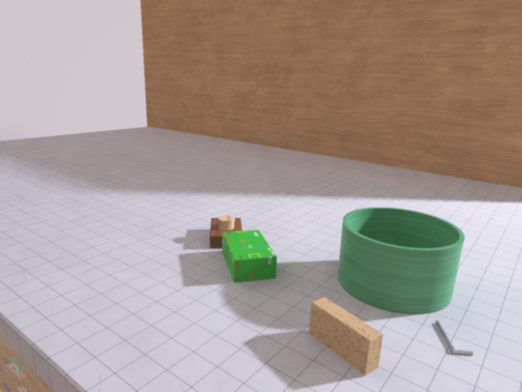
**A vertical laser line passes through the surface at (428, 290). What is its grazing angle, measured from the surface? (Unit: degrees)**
1

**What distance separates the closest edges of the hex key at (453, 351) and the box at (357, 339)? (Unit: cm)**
6.6

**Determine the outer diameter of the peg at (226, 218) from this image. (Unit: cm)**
2.0

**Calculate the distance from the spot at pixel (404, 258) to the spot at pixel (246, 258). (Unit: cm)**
15.1

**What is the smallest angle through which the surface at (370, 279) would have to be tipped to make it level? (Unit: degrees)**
89

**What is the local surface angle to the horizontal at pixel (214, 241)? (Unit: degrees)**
90

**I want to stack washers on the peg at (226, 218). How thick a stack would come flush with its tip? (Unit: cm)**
1.2

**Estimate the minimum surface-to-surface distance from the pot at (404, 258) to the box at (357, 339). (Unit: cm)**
6.2

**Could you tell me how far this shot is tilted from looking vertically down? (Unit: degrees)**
73

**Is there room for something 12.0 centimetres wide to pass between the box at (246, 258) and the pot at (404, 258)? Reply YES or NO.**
NO

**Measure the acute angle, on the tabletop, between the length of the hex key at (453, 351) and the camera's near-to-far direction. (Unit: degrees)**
4

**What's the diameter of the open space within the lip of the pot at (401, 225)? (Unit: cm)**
10.8

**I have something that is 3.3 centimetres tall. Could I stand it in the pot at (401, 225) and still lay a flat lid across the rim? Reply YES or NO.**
YES

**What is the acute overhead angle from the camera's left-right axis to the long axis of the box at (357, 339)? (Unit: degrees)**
53

